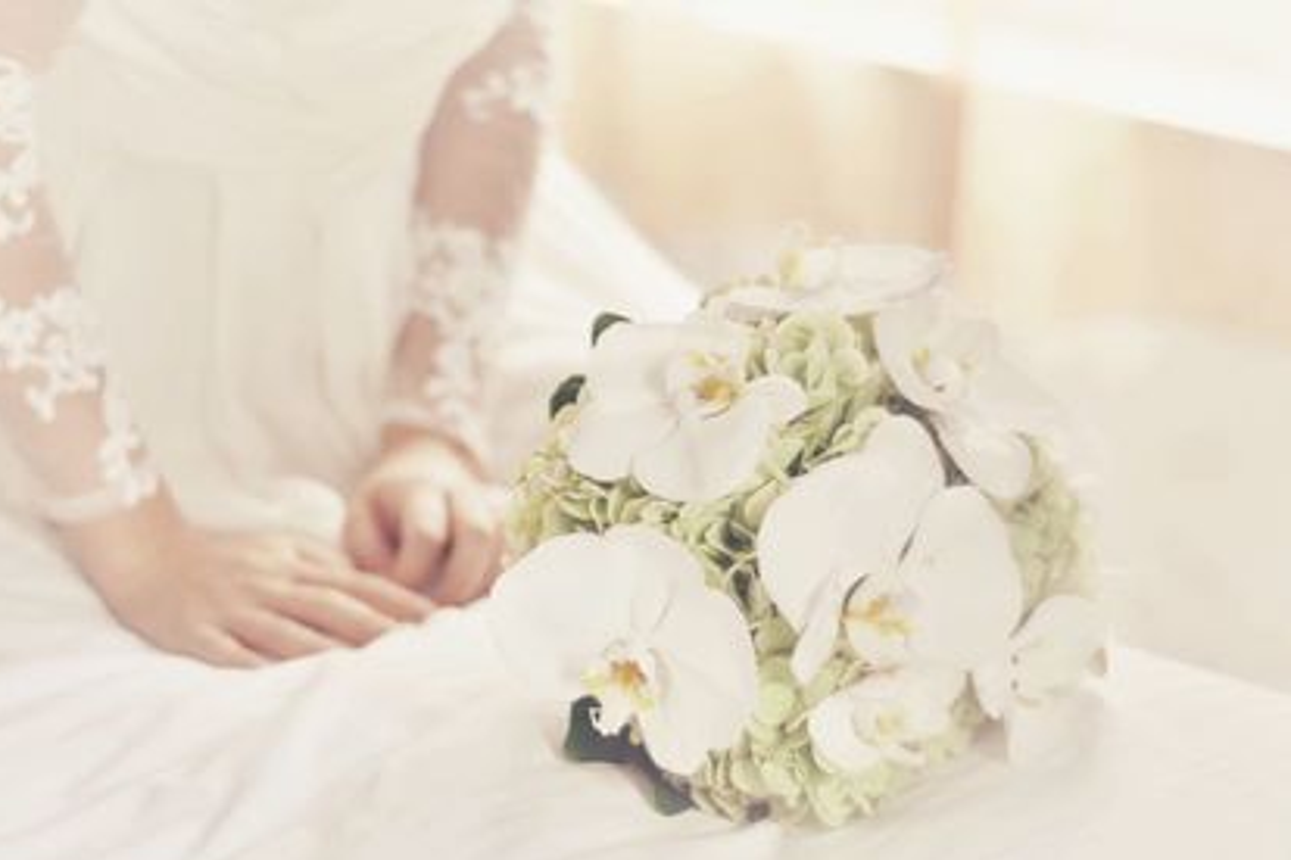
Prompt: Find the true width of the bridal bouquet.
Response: Roughly 0.22 meters.

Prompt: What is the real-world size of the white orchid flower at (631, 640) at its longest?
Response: Roughly 0.10 meters.

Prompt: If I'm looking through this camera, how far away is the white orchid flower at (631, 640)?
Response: Roughly 1.62 meters.

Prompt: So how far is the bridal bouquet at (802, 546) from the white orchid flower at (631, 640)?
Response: Roughly 0.07 meters.

